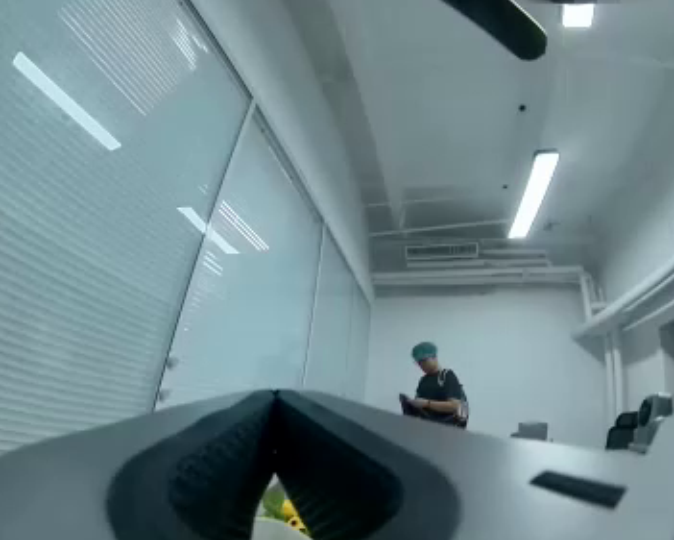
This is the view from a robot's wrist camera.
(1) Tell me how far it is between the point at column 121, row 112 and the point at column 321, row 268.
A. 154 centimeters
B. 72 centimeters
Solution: A
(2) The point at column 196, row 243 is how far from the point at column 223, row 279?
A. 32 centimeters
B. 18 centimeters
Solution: B
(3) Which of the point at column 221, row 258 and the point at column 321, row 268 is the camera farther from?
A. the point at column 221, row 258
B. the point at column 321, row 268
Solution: B
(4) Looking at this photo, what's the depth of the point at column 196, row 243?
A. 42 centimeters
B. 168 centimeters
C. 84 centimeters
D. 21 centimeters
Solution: C
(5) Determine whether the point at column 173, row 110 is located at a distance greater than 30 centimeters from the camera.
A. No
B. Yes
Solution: B
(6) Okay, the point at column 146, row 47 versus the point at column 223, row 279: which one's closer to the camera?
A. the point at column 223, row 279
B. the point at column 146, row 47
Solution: B
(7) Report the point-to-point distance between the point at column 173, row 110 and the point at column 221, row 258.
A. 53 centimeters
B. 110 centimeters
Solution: A
